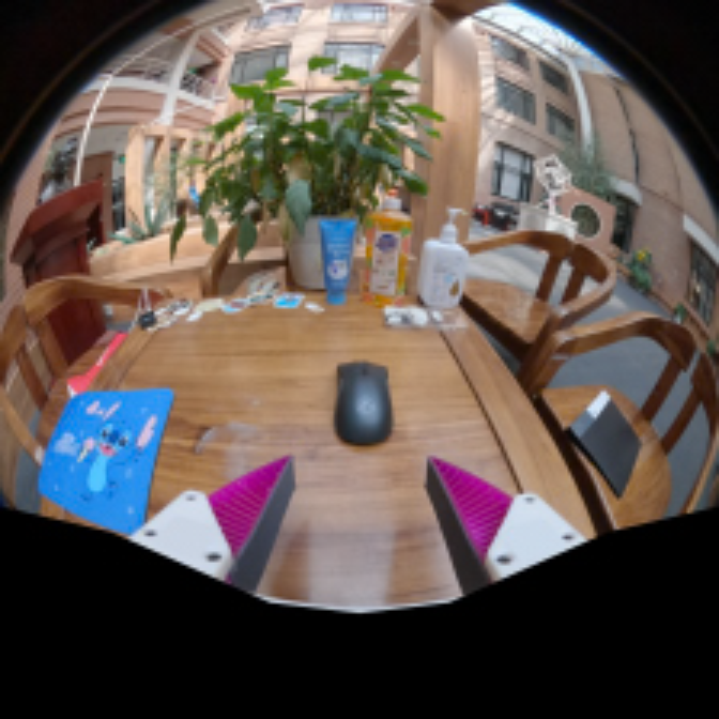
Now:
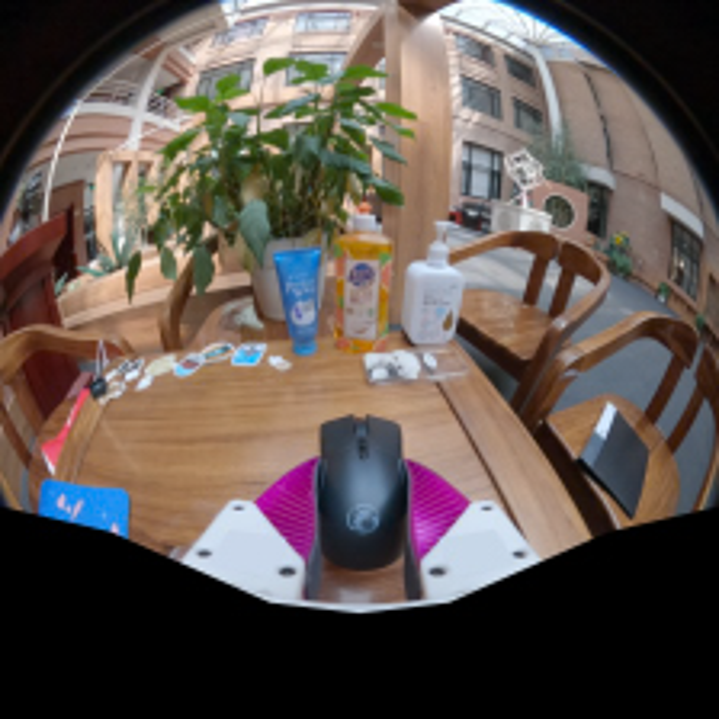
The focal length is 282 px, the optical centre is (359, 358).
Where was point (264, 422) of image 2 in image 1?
[300, 344]
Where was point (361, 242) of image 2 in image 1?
[388, 218]
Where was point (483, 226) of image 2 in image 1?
[509, 226]
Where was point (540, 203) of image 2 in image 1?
[568, 210]
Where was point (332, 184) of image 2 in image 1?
[366, 172]
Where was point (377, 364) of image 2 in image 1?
[393, 313]
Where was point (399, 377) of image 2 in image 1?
[410, 323]
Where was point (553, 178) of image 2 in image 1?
[582, 187]
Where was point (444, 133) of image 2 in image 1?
[472, 133]
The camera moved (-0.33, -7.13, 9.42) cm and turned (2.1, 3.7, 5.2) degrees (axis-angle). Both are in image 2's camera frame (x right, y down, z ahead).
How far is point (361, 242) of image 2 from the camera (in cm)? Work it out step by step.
Same point in image 1: (388, 218)
Lens distortion: too large to triangulate
Estimated depth ~ 34.5 cm
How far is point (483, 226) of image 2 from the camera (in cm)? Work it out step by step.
Same point in image 1: (509, 226)
Lens distortion: too large to triangulate
Estimated depth ~ 595.3 cm
